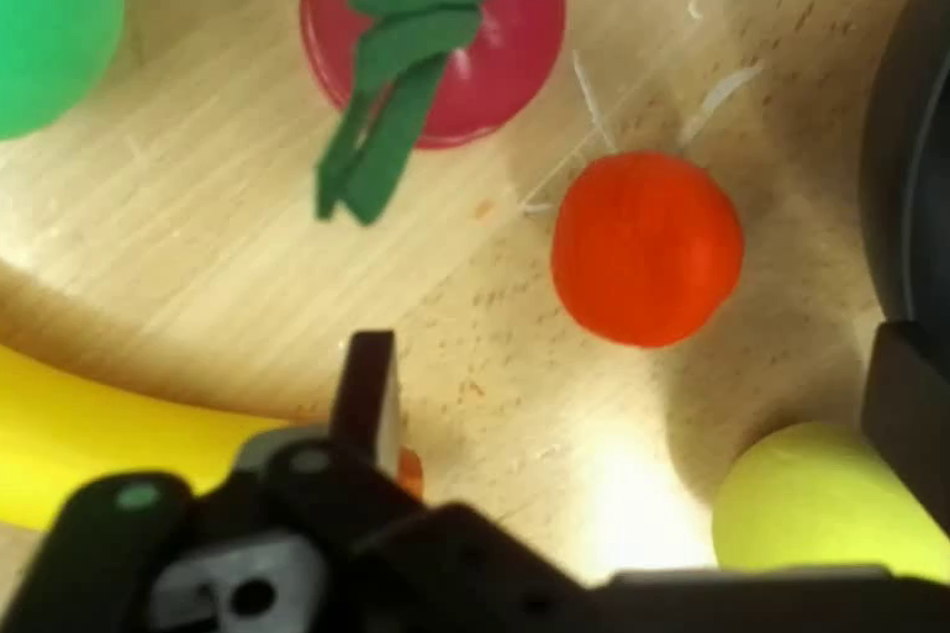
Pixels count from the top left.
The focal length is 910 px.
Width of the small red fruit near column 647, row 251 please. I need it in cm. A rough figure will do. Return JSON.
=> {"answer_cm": 4}
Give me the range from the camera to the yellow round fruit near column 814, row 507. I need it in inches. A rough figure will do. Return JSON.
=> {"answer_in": 9}
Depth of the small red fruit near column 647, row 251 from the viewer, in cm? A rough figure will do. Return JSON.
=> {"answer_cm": 18}
